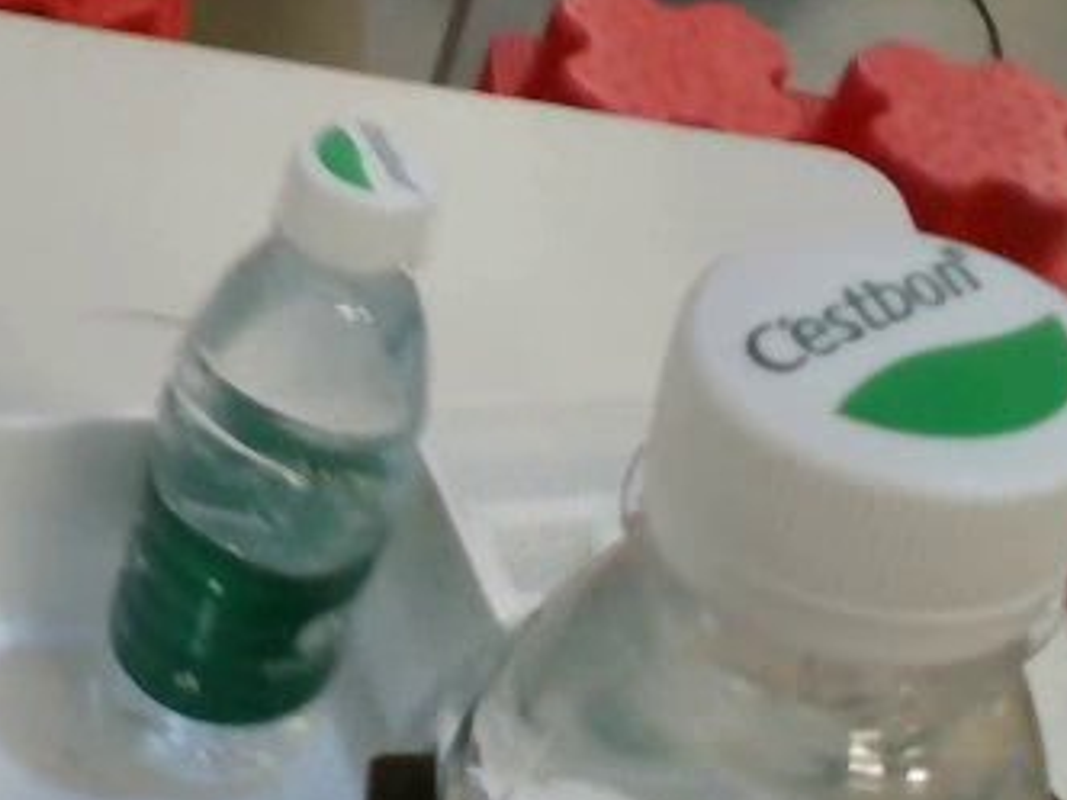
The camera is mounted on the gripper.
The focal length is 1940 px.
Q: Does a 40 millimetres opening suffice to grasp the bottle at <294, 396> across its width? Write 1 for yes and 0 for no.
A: 0
